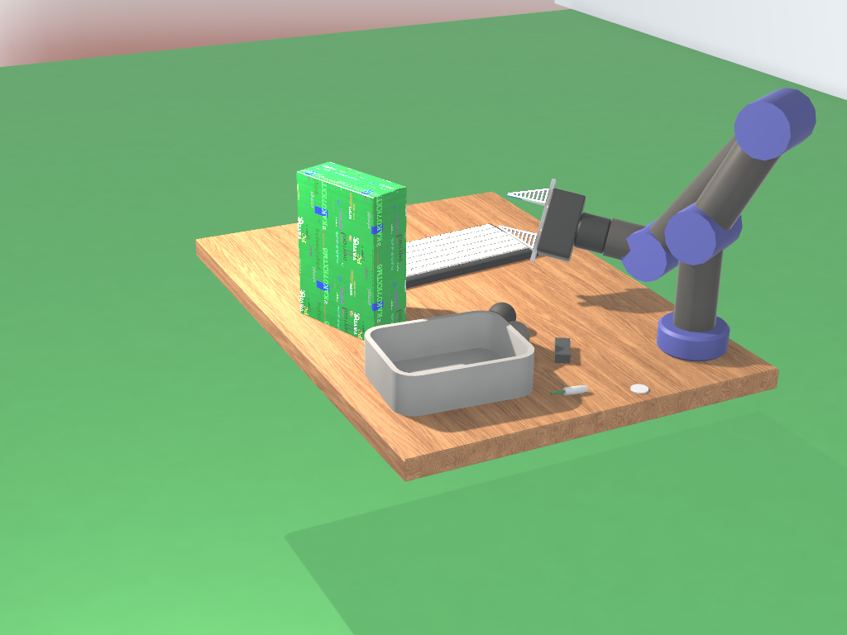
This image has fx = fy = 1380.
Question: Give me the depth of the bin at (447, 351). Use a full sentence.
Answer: The distance between the camera and the bin at (447, 351) comes out to 1.81 meters.

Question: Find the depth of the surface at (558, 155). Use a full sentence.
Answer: Judging by eye, the surface at (558, 155) is 4.81 meters from the camera.

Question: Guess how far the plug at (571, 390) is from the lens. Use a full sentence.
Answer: Relative to the camera, the plug at (571, 390) sits at a depth of 1.71 meters.

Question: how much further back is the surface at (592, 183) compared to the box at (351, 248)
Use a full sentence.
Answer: The difference in camera distance, the surface at (592, 183) minus the box at (351, 248), is 2.73 meters.

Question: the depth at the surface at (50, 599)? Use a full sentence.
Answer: The estimated depth of the surface at (50, 599) from the camera is 2.46 meters.

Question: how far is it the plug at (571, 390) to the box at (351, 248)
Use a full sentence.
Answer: The Euclidean distance from the plug at (571, 390) to the box at (351, 248) measures 0.35 meters.

